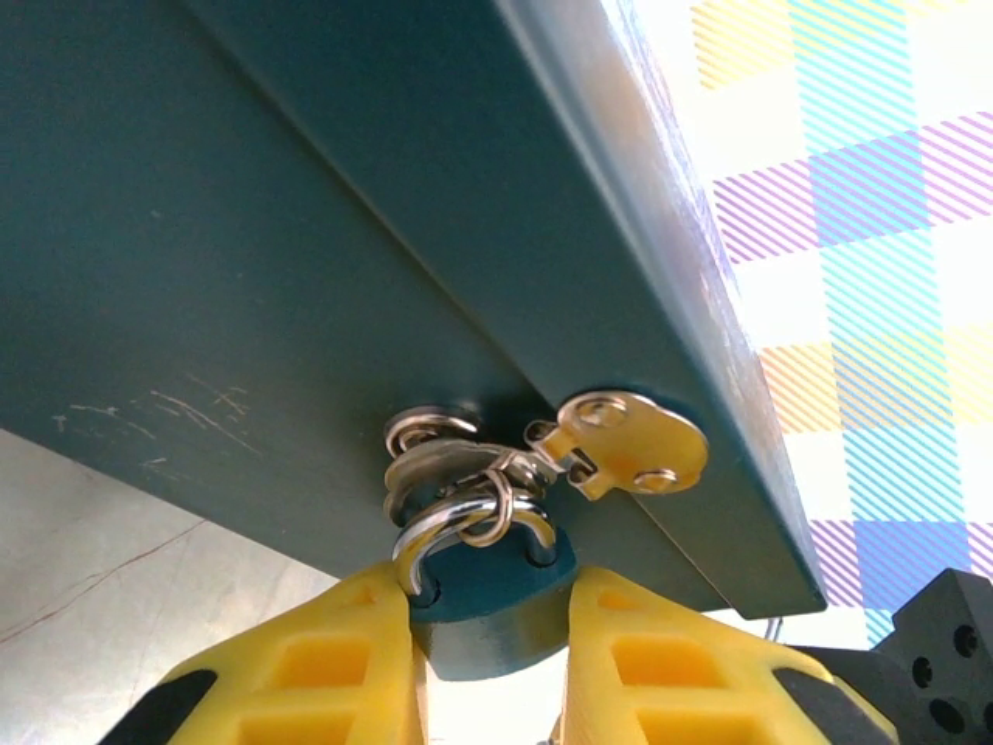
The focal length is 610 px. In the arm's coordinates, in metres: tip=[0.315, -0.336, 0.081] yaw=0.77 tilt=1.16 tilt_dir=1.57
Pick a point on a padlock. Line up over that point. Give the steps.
Padlock: at (484, 579)
Where the gripper would land: (238, 589)
Offset right in the image ≈ -0.012 m, ignoring height (the point only appears right of the landing spot because of the viewpoint)
Offset up in the image ≈ 0.005 m
Image right, in the arm's axes = (cos(yaw), sin(yaw)) = (cos(0.77), sin(0.77)) = (0.718, 0.696)
Image up, in the arm's axes = (-sin(yaw), cos(yaw)) = (-0.696, 0.718)
Move = offset right · image right + offset up · image up = -0.012 · (0.718, 0.696) + 0.005 · (-0.696, 0.718) = (-0.012, -0.005) m
Target = tip + move = (0.315, -0.336) + (-0.012, -0.005) = (0.303, -0.341) m
Distance to move = √((-0.012)² + (-0.005)²) = 0.013 m
Lined up before moving (within 0.02 m)? 0.013 < 0.02, so yes
